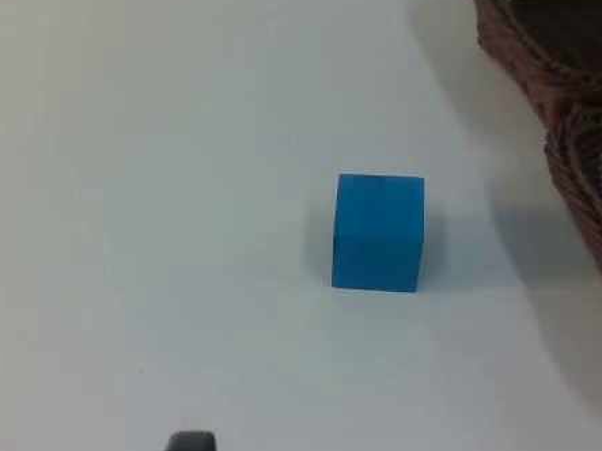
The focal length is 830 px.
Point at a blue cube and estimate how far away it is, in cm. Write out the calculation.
Location: (379, 208)
Edge pixels: (375, 290), (381, 176)
Size in pixels = √((381 − 375)² + (290 − 176)²) = 114 px
Physical size ≈ 6.7 cm
Distance from the camera = focal length × physical size / size in pixels = 830 × 6.7 / 114 = 48.8 cm
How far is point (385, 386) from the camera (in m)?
0.450
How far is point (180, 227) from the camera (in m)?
0.536
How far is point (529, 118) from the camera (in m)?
0.578
